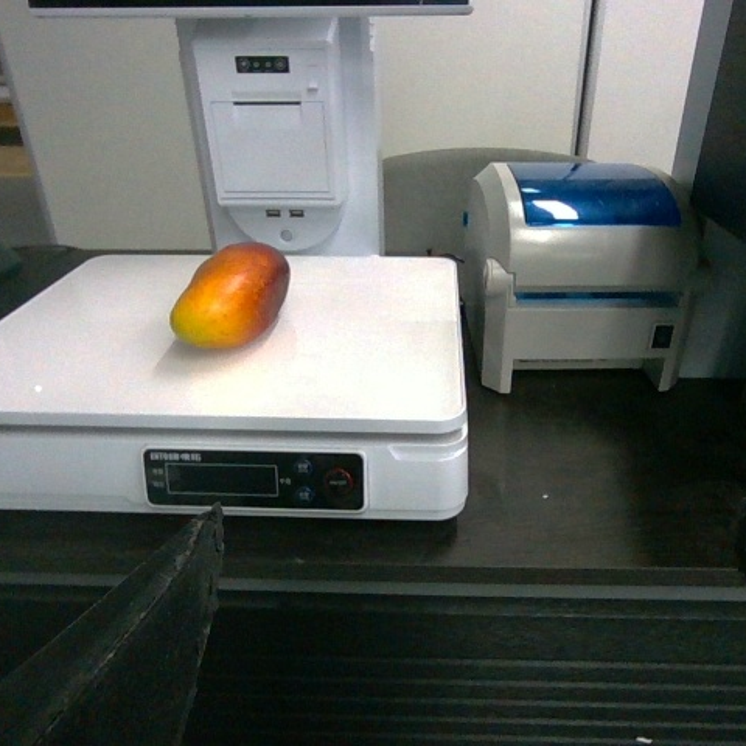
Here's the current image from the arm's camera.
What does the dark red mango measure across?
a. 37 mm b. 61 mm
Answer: b
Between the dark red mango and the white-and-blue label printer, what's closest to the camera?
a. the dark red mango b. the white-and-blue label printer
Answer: a
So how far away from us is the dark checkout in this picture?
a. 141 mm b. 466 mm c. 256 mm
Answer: b
